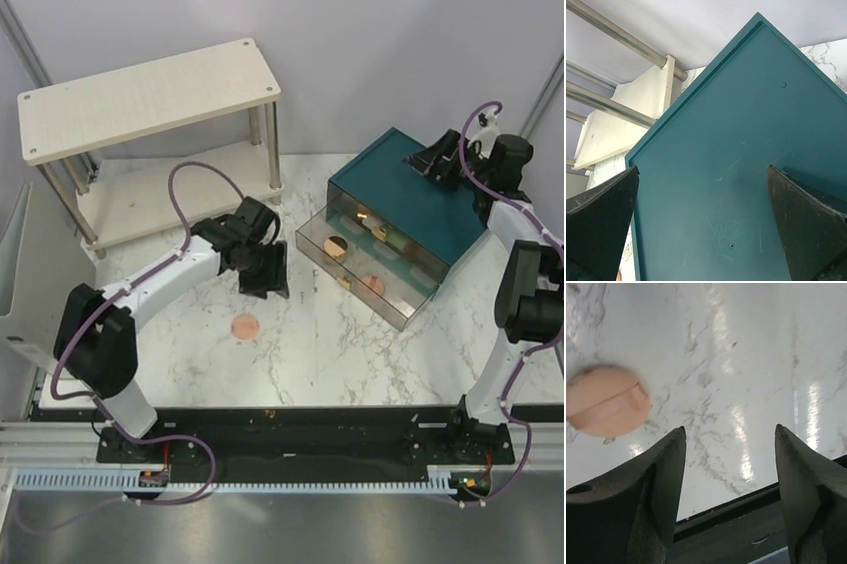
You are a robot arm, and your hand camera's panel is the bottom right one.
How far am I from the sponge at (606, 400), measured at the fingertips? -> About 0.094 m
